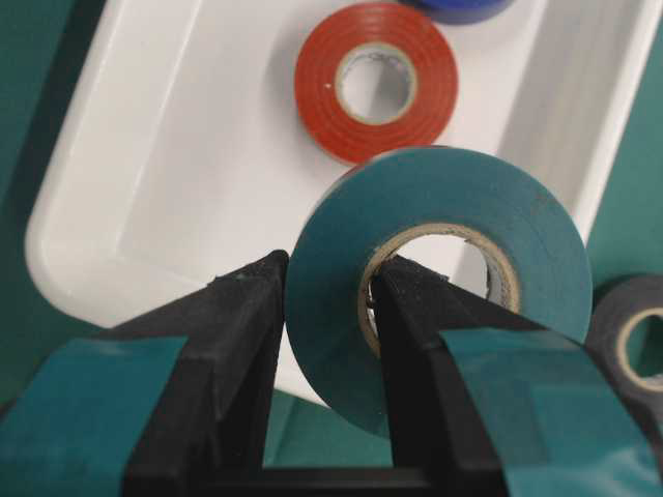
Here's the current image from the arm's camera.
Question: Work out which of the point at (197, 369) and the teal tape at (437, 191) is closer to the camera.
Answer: the point at (197, 369)

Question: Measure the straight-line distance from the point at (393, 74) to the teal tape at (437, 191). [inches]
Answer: 7.5 in

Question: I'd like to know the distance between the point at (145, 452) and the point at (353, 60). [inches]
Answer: 10.2 in

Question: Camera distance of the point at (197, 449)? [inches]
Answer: 2.9 in

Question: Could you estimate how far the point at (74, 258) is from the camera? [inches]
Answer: 11.6 in

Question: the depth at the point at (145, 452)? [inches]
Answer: 2.7 in

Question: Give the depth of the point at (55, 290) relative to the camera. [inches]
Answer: 11.1 in

